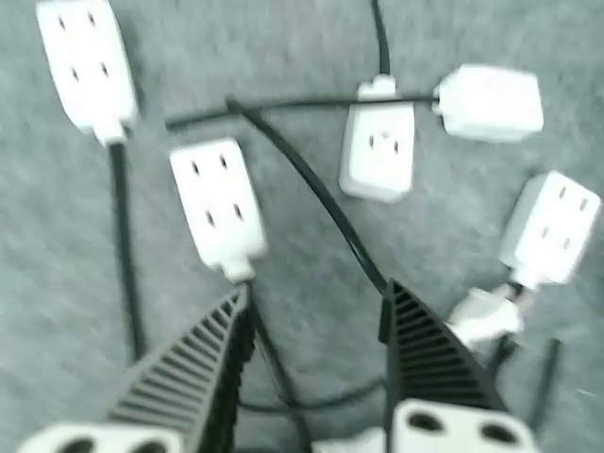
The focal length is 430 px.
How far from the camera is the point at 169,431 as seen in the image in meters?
0.074

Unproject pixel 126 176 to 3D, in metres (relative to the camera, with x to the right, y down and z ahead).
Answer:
(-0.071, -0.020, 0.183)

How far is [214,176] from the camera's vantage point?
17.8cm

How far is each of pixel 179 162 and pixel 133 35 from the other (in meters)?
0.061

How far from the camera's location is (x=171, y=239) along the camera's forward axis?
0.608 ft

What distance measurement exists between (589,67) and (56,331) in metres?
0.279

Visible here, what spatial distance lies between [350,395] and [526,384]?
85 millimetres

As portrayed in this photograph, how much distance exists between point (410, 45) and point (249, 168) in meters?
0.097

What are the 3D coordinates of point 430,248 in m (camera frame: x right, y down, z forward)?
(0.065, 0.012, 0.204)

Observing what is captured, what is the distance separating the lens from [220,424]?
0.299 feet

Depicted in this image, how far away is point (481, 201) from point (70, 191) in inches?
7.34

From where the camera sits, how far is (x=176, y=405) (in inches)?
3.26

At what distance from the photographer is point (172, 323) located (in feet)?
0.607

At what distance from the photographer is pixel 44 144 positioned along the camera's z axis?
178mm

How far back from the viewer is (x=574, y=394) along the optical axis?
205mm

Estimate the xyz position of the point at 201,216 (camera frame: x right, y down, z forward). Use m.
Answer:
(-0.038, -0.003, 0.177)

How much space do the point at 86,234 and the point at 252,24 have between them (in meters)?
0.117

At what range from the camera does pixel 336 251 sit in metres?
0.195
